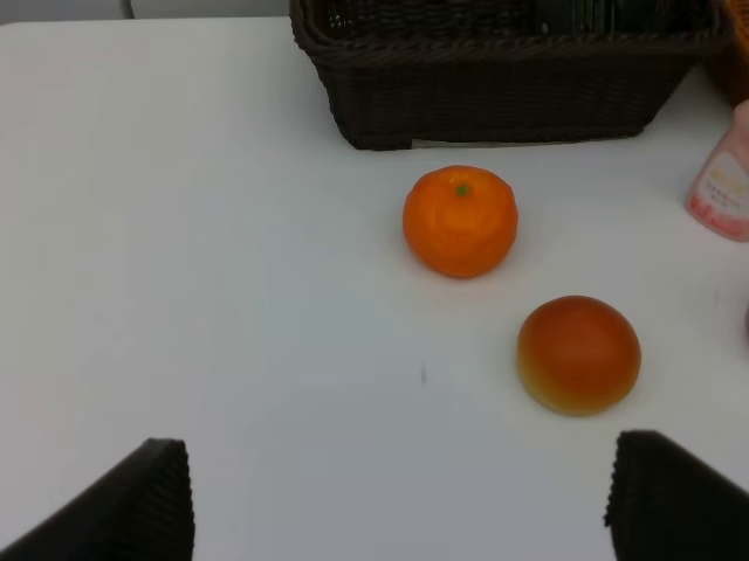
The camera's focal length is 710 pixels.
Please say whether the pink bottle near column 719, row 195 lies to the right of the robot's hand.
Yes

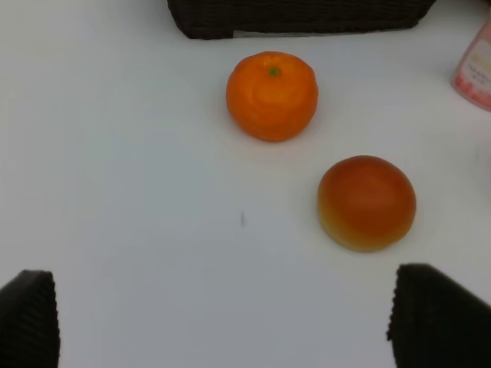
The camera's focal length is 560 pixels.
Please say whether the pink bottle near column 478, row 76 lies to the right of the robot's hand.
Yes

